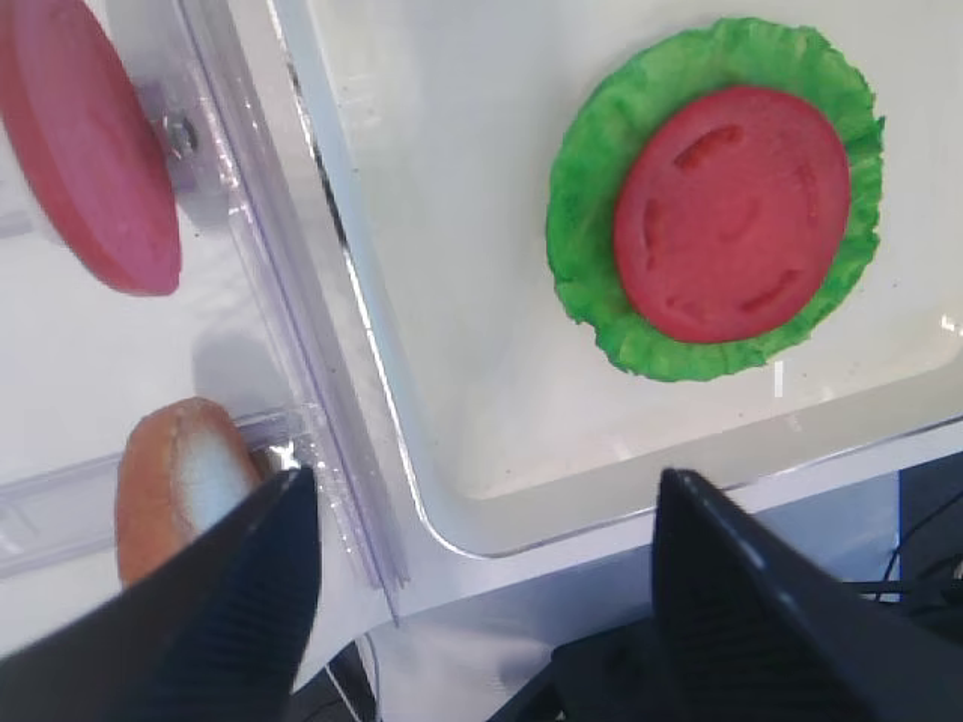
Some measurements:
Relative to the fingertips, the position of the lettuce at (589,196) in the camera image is higher.
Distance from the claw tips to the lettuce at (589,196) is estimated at 14.1 centimetres.
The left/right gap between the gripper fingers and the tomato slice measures 8.1 centimetres to the right.
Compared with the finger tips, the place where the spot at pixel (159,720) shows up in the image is lower.
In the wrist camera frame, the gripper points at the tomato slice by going up.
